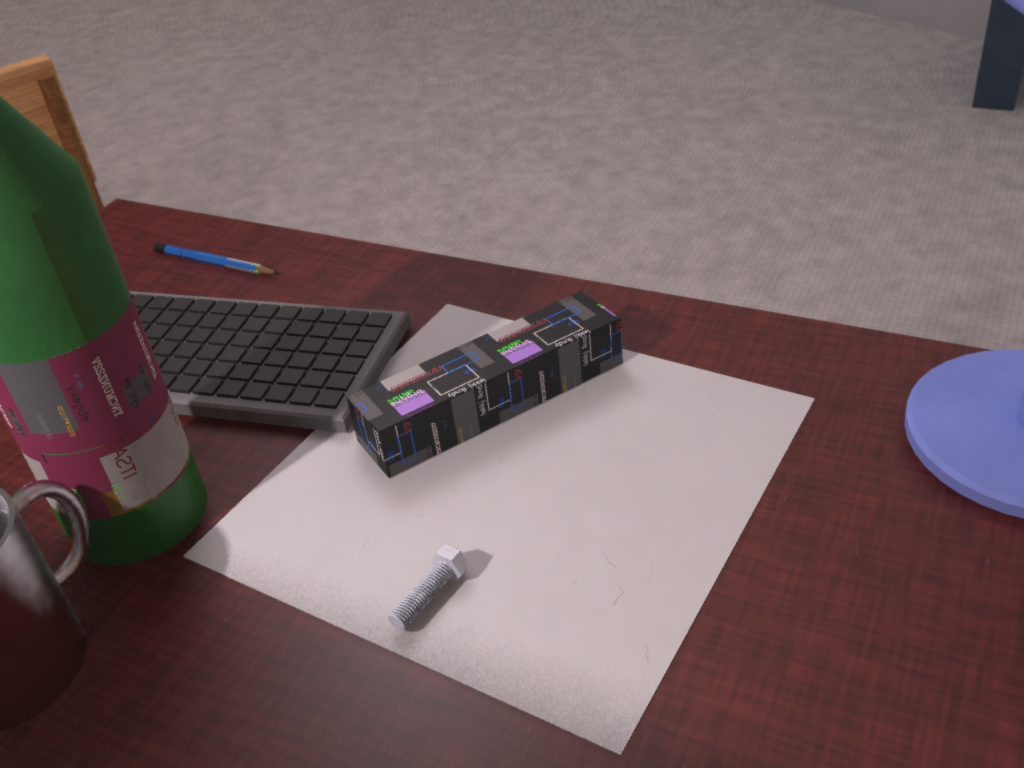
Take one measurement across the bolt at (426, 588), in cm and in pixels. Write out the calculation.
Physical size ≈ 5.7 cm
Opposite edges: (393, 626), (460, 551)
Size in pixels = sqrt((460 - 393)^2 + (626 - 551)^2) = 101 px
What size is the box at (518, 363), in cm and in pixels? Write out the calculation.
Physical size ≈ 19.6 cm
Opposite edges: (359, 441), (617, 316)
Size in pixels = sqrt((617 - 359)^2 + (441 - 316)^2) = 287 px
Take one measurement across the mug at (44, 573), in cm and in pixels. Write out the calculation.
Physical size ≈ 12.2 cm
Opposite edges: (44, 479), (44, 709)
Size in pixels = 709 - 479 = 230 px
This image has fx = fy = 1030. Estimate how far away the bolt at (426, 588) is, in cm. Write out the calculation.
Distance from the camera = focal length * physical size / size in pixels = 1030 * 5.7 / 101 = 58.1 cm
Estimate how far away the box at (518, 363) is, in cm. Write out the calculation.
Distance from the camera = focal length * physical size / size in pixels = 1030 * 19.6 / 287 = 70.3 cm
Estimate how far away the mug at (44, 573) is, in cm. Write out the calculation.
Distance from the camera = focal length * physical size / size in pixels = 1030 * 12.2 / 230 = 54.6 cm
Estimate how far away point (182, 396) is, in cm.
73.5
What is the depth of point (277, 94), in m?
3.73
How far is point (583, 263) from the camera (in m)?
2.63
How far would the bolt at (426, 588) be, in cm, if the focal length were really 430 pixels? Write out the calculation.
Distance from the camera = focal length * physical size / size in pixels = 430 * 5.7 / 101 = 24.3 cm
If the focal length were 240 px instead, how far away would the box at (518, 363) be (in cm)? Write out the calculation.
Distance from the camera = focal length * physical size / size in pixels = 240 * 19.6 / 287 = 16.4 cm
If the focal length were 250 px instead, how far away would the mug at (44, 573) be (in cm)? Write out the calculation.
Distance from the camera = focal length * physical size / size in pixels = 250 * 12.2 / 230 = 13.3 cm
